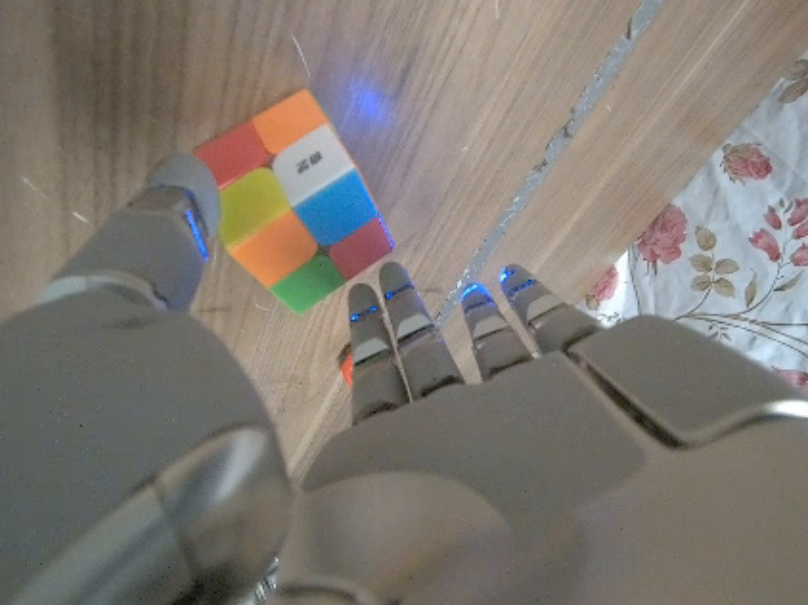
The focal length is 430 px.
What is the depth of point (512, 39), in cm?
20.1
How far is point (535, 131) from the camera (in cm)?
25.9
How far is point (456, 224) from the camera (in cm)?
28.3
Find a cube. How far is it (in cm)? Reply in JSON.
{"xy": [297, 200], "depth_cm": 13.9}
